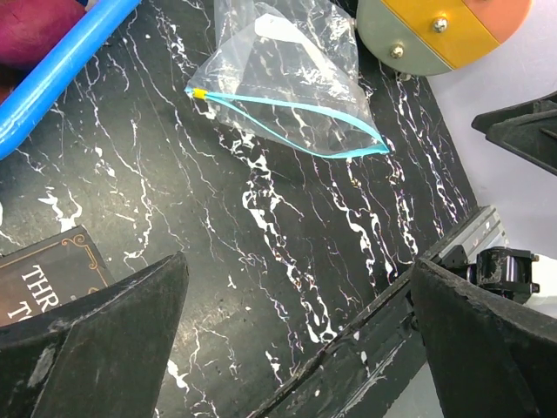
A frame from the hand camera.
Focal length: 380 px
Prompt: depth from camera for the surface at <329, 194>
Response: 52.8 cm.

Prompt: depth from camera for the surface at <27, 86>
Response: 22.5 cm.

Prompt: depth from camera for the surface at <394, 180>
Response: 62.4 cm.

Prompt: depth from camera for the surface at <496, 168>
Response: 76.9 cm.

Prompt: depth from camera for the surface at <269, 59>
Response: 44.6 cm.

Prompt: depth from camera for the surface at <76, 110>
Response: 36.0 cm.

